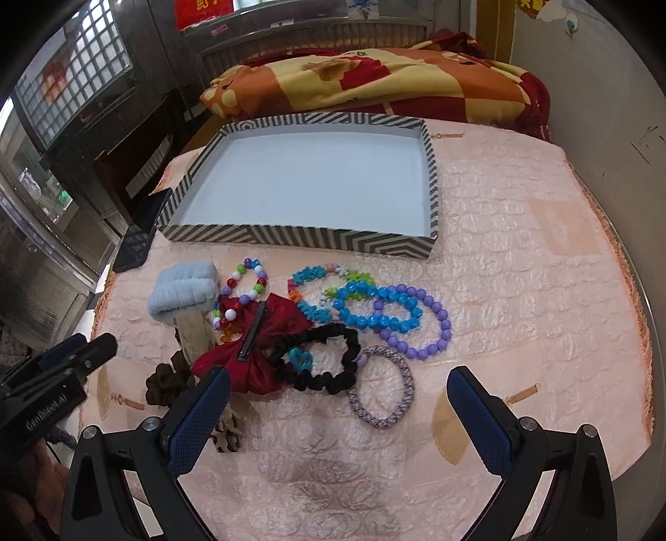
If I'm looking through this camera, how far away is the table @ (520, 291) in mm? Leave out the unit.
208
Which is farther from the spot the photo was taken from, the spot at pixel (140, 190) or the red bow @ (267, 346)?
spot at pixel (140, 190)
what's the real distance the spot at pixel (400, 106) to the spot at pixel (140, 190)
[mm] Leave out the unit.
561
How much more remote from the camera is the spot at pixel (400, 106) than the striped tray @ (300, 239) in mm? Leave out the unit.
94
How far away from the viewer does the black scrunchie @ (329, 360) sit in mm? Leave out the unit.
201
Order the spot at pixel (287, 98) and the spot at pixel (223, 295) by distance to the camera: which is closest?
spot at pixel (223, 295)
Now find how far the table @ (520, 291) is from the red bow @ (267, 346). [mm] Leave out the unit.
243
Between the spot at pixel (448, 284) and the spot at pixel (175, 252), how much farther out is the latter in mm? Leave out the unit.
57
